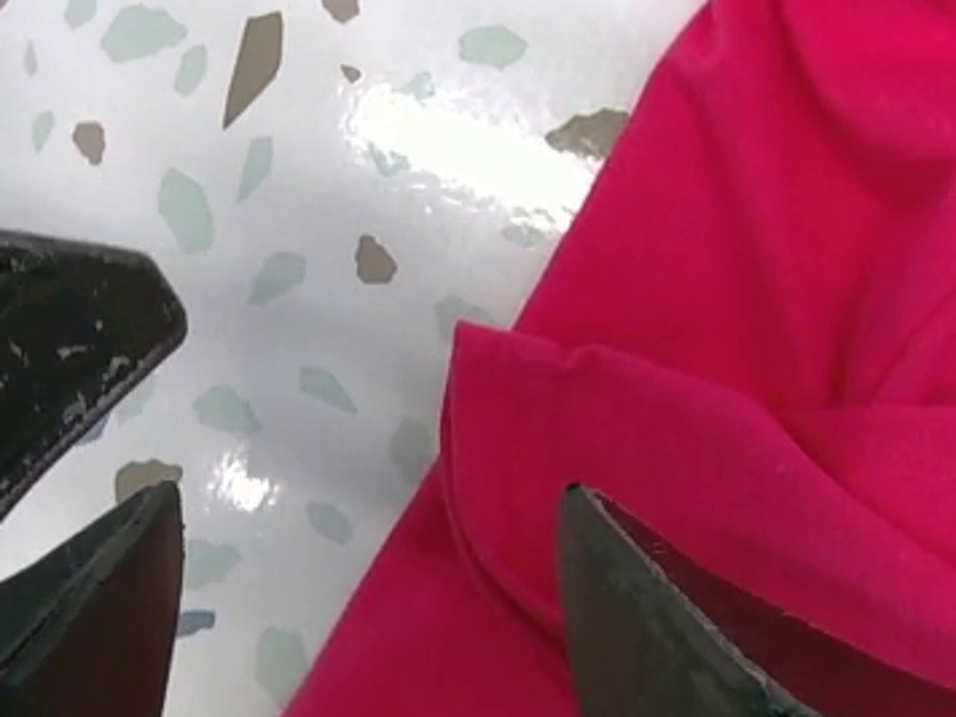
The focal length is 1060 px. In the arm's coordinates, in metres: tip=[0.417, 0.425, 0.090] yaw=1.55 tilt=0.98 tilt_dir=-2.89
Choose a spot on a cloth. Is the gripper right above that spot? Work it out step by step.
Cloth: at (866, 328)
Where the gripper would land: (481, 495)
Offset right in the picture ≈ 0.068 m
Offset up in the picture ≈ 0.028 m
Picture right, in the arm's axes = (cos(yaw), sin(yaw)) = (cos(1.55), sin(1.55)) = (0.021, 1.000)
Picture up, in the arm's axes = (-sin(yaw), cos(yaw)) = (-1.000, 0.021)
Move = offset right * picture right + offset up * picture up = 0.068 * (0.021, 1.000) + 0.028 * (-1.000, 0.021) = (-0.027, 0.069) m
Goal = tip + move = (0.417, 0.425) + (-0.027, 0.069) = (0.390, 0.494) m
Length of the move = sqrt((-0.027)^2 + 0.069^2) = 0.074 m
Lined up (within 0.02 m)? 0.074 >= 0.02, so no
